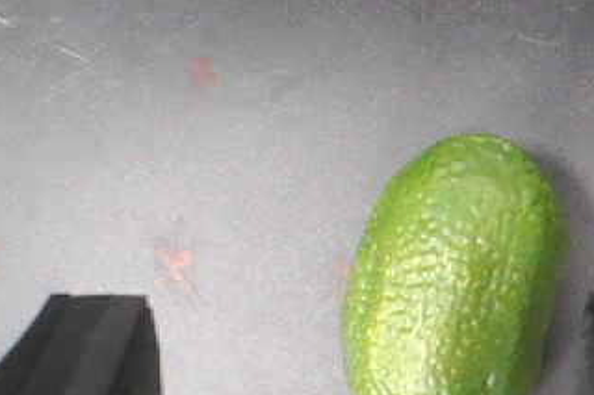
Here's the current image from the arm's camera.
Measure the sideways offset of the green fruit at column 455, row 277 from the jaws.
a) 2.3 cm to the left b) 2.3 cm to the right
b) 2.3 cm to the right
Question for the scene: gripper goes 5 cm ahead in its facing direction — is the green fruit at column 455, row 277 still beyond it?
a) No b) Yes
b) Yes
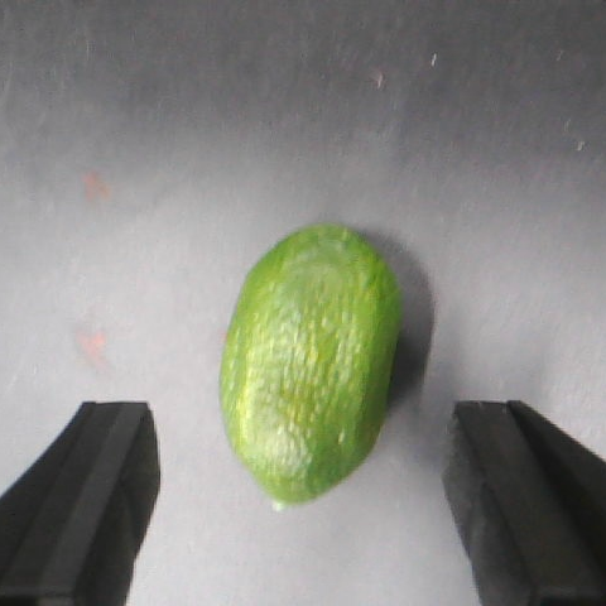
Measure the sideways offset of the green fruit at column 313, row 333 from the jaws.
0.5 cm to the right
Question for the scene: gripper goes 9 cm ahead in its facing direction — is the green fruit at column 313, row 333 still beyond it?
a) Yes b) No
b) No
